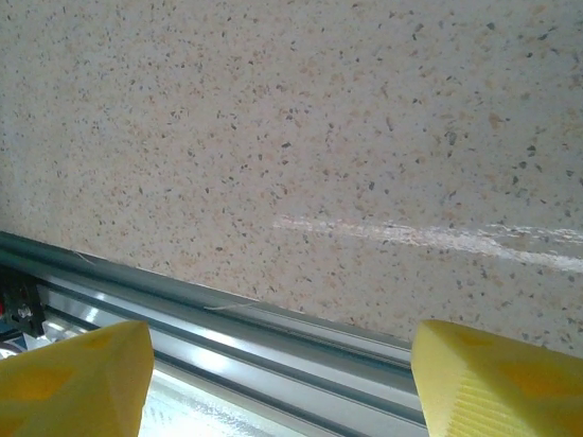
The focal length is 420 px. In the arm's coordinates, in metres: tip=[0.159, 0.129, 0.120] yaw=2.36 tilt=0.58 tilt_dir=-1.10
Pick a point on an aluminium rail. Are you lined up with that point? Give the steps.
Aluminium rail: at (252, 326)
Where the gripper would land: (415, 202)
Offset right in the image: about -0.096 m
Offset up in the image: about -0.104 m
Image right, in the arm's axes = (cos(yaw), sin(yaw)) = (cos(2.36), sin(2.36)) = (-0.710, 0.704)
Image up, in the arm's axes = (-sin(yaw), cos(yaw)) = (-0.704, -0.710)
Move = offset right * image right + offset up * image up = -0.096 * (-0.710, 0.704) + (-0.104) * (-0.704, -0.710) = (0.141, 0.006) m
New position = tip + move = (0.159, 0.129) + (0.141, 0.006) = (0.300, 0.135) m
Length of the move = sqrt(0.141^2 + 0.006^2) = 0.141 m
Lined up (within 0.02 m)? 0.141 >= 0.02, so no
